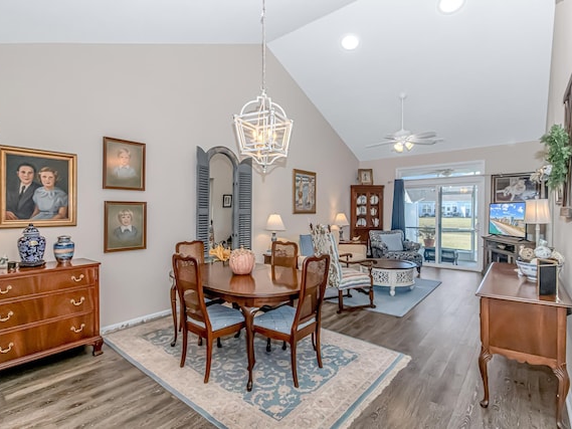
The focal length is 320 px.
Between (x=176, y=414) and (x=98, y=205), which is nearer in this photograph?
(x=176, y=414)

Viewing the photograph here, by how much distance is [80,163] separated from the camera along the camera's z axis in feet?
10.6

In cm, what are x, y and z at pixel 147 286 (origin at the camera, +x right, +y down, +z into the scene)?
(-173, 90, 386)

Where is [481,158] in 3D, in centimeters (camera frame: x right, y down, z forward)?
(423, -122, 703)

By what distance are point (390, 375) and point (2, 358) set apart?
3.11 m

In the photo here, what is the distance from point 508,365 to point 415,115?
4748mm

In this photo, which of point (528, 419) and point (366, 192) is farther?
point (366, 192)

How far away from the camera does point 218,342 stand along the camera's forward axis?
10.5ft

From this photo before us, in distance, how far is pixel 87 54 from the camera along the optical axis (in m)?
3.26

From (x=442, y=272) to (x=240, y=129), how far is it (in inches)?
241

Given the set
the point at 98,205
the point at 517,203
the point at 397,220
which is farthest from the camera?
the point at 397,220

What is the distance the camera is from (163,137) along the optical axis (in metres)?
3.97

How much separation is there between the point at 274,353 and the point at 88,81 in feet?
11.2

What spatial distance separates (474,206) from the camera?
724 cm

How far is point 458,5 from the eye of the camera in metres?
4.12

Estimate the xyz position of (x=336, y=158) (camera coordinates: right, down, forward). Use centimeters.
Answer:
(116, -131, 737)

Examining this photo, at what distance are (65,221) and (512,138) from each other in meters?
7.79

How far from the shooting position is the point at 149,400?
2280 millimetres

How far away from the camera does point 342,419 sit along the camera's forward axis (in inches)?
83.0

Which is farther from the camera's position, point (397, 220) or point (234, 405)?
point (397, 220)

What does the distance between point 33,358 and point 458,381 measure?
348 centimetres

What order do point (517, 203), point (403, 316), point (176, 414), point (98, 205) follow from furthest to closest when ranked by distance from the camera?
point (517, 203) > point (403, 316) > point (98, 205) > point (176, 414)

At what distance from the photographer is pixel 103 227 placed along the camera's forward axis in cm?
343
